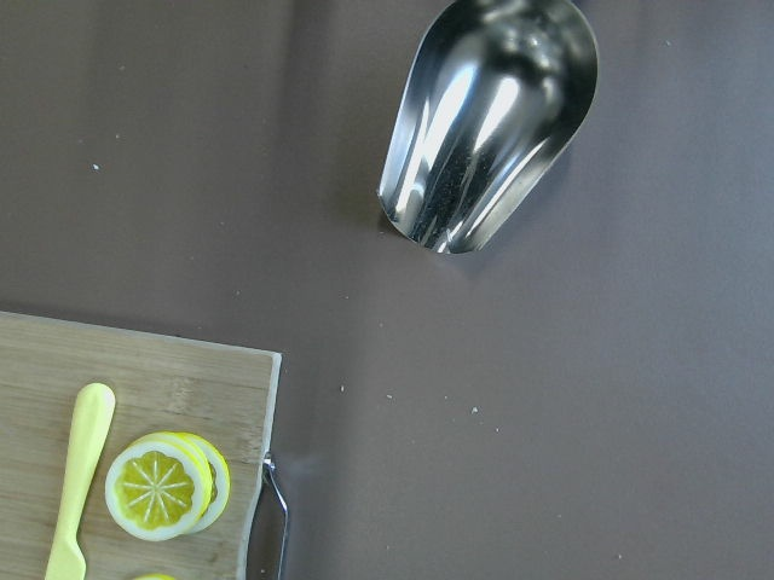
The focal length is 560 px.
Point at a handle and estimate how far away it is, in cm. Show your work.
Location: (94, 404)
Opposite edges: (65, 537), (99, 383)
Span in pixels = √((99 − 65)² + (537 − 383)²) = 158 px
True span ≈ 9.2 cm
Distance from the camera = focal length × true span / span in pixels = 560 × 9.2 / 158 = 32.6 cm
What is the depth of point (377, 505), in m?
0.337
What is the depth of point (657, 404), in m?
0.328
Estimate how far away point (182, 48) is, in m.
0.344
